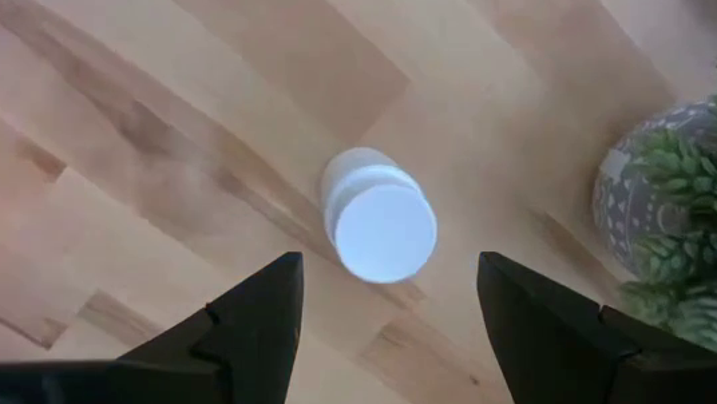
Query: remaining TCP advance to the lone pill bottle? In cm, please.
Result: 4.2 cm
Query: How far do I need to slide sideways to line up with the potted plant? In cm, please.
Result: right: 10.5 cm
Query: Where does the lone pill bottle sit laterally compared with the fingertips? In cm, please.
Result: left: 0.4 cm
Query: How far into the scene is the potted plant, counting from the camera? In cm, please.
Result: 14.4 cm
